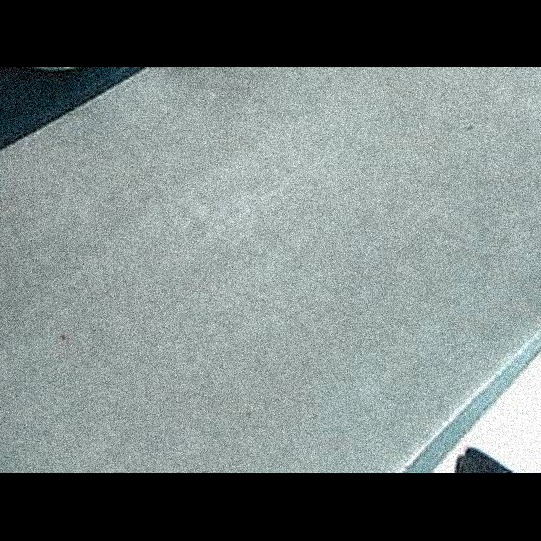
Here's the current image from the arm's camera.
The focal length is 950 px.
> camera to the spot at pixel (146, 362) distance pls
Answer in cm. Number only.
44.2
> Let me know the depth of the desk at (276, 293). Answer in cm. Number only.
48.1
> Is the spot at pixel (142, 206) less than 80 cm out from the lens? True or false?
True.
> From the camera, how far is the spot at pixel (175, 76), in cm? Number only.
54.2
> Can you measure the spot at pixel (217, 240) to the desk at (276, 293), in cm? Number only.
4.1
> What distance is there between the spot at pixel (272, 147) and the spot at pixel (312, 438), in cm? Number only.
17.0
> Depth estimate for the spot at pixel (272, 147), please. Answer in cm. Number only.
53.2
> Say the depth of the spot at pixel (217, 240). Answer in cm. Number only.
48.9
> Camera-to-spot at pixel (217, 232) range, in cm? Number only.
49.1
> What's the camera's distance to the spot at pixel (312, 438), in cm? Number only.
44.6
